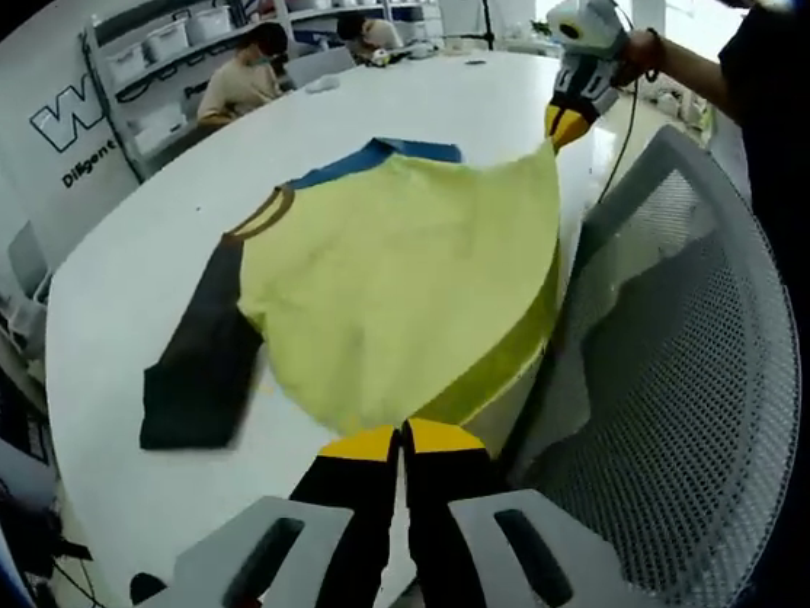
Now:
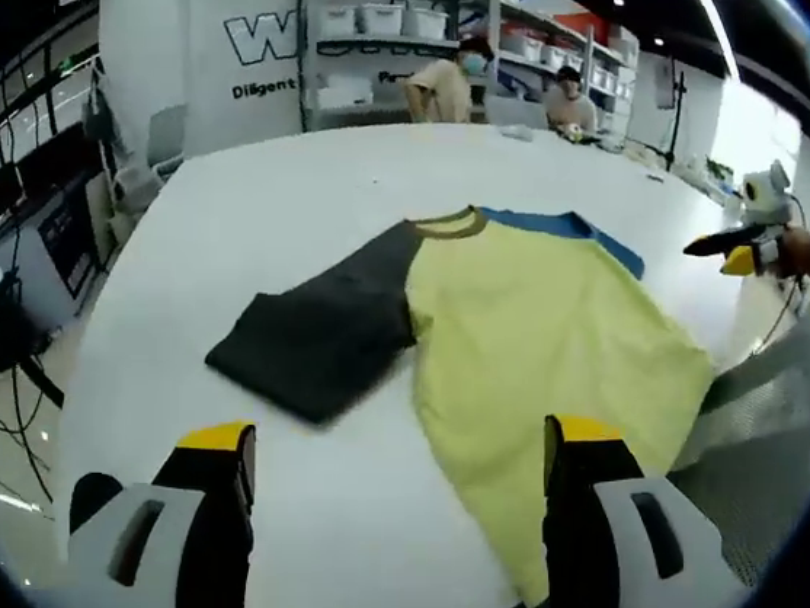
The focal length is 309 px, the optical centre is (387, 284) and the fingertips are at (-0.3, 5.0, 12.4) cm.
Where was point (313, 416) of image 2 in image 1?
[222, 441]
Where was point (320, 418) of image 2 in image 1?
[227, 440]
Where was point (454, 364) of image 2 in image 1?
[295, 338]
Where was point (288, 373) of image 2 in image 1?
[191, 419]
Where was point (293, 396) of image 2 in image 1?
[203, 435]
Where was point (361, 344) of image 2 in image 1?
[231, 363]
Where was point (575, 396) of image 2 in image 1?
[413, 307]
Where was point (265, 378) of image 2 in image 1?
[181, 434]
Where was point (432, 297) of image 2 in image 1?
[261, 293]
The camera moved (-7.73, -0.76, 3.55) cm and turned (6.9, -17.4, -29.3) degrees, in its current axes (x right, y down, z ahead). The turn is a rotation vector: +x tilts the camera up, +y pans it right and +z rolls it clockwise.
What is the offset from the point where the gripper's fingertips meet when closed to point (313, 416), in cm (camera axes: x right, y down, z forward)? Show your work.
Match in image 1: (222, 441)
Lens distortion: too large to triangulate
Depth by eye: about 19.7 cm
Right of the camera: about -5.2 cm
Down from the camera: about 9.2 cm
From the fingertips = (right, down, depth) - fingertips = (-5.2, 9.2, 19.7) - (-0.3, 5.0, 12.4) = (-4.9, 4.2, 7.3) cm
Is that point where the fingertips would close? no
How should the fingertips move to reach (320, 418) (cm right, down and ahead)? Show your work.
Match in image 1: (227, 440)
Lens distortion: too large to triangulate
Depth by eye: about 19.7 cm
Right of the camera: about -4.7 cm
Down from the camera: about 9.2 cm
From the fingertips = (right, down, depth) - fingertips = (-4.7, 9.2, 19.7) - (-0.3, 5.0, 12.4) = (-4.4, 4.2, 7.3) cm
Is that point where the fingertips would close? no
